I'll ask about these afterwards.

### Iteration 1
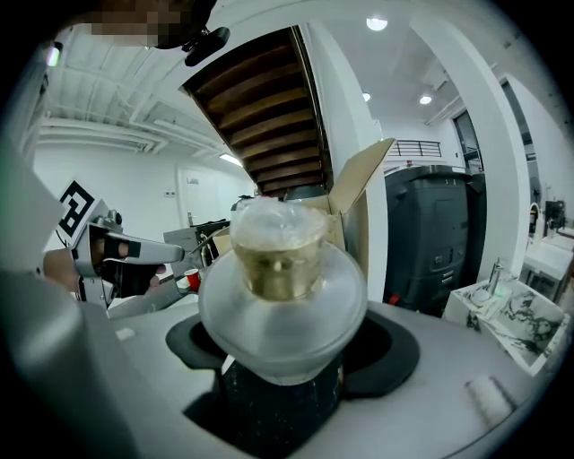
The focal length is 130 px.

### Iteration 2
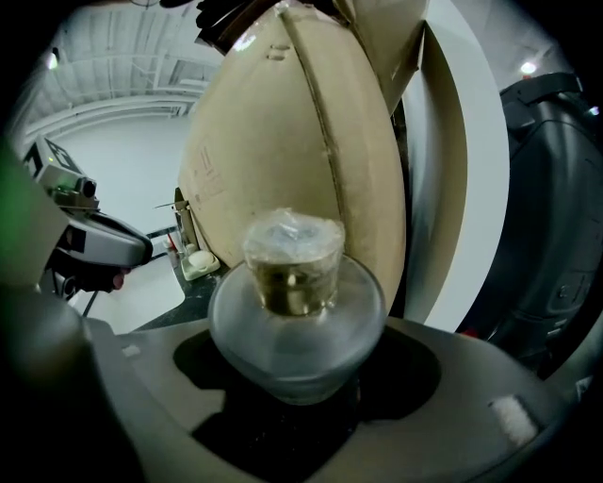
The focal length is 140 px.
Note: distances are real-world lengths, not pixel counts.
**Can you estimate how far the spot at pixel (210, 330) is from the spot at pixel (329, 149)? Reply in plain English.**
Measured in 3D, the distance from the spot at pixel (329, 149) to the spot at pixel (210, 330) is 0.12 m.

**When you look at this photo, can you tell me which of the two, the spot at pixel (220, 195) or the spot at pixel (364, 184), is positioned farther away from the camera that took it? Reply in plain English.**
Comparing the spot at pixel (364, 184) and the spot at pixel (220, 195), the more distant object is the spot at pixel (220, 195).

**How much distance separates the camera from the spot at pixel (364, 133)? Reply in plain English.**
The depth at the spot at pixel (364, 133) is 0.07 m.

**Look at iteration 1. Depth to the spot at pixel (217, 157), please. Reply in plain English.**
In camera coordinates, the spot at pixel (217, 157) has a depth of 3.05 m.

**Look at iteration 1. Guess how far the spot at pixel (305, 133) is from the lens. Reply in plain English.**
Seen from the camera, the spot at pixel (305, 133) lies at a depth of 1.60 m.

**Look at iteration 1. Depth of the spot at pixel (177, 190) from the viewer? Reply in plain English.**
The depth at the spot at pixel (177, 190) is 2.10 m.

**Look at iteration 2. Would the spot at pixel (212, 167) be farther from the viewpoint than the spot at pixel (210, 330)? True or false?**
true

